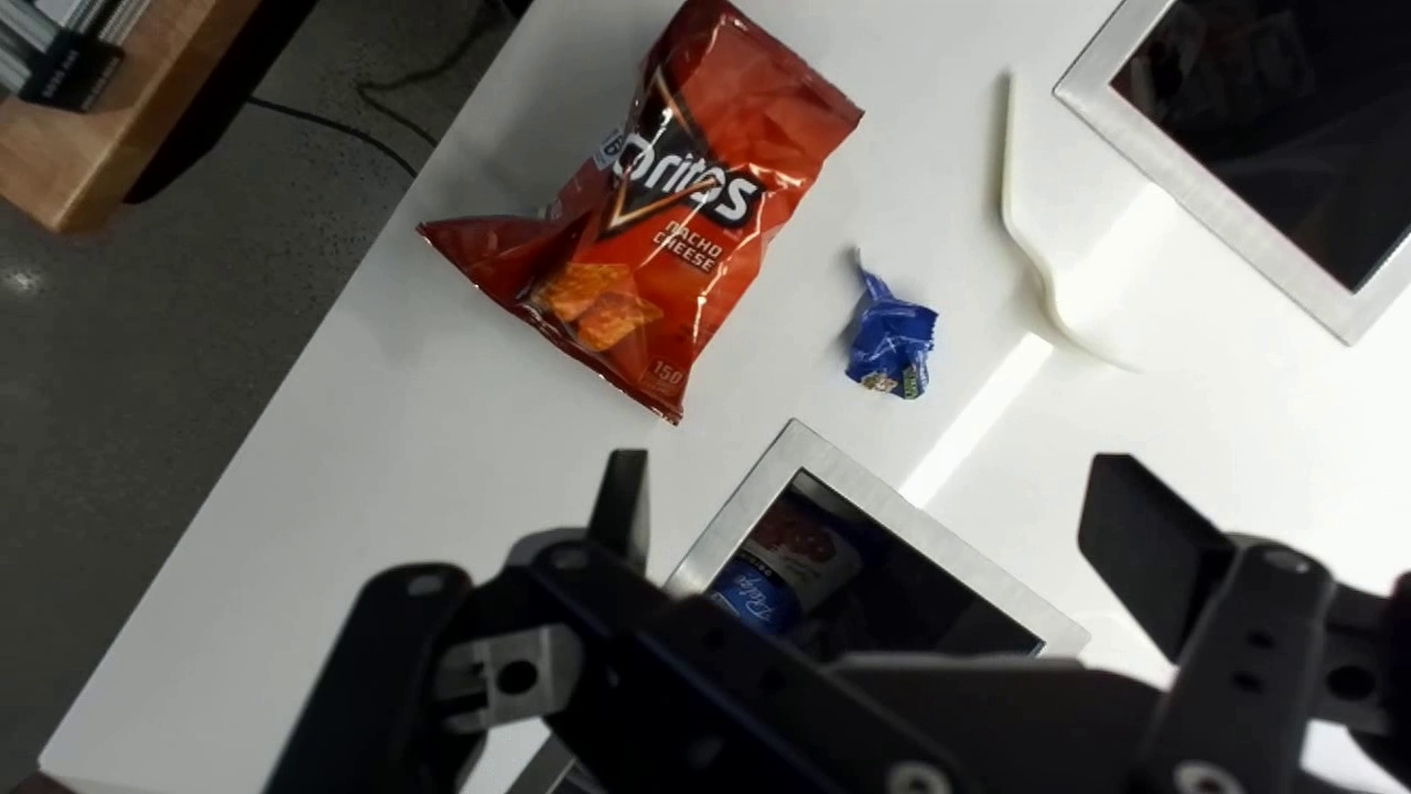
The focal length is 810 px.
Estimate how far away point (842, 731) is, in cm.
7.4
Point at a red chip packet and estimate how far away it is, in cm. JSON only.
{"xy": [624, 274], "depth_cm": 31.3}
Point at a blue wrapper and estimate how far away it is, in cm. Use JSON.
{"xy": [894, 340], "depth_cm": 37.0}
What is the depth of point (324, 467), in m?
0.387
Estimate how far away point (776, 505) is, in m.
0.391
